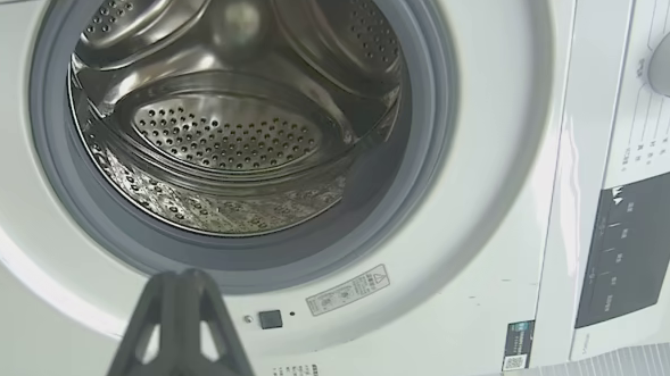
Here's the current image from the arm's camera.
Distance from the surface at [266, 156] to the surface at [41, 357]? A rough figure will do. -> 0.42 metres
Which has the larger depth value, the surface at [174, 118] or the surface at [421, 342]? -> The surface at [174, 118]
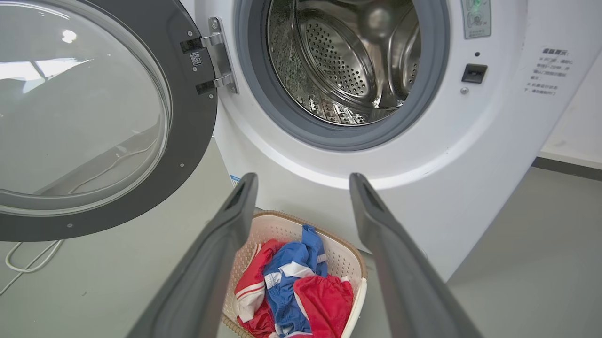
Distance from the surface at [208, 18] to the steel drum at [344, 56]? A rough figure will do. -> 0.42 metres
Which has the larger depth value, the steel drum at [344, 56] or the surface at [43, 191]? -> The steel drum at [344, 56]
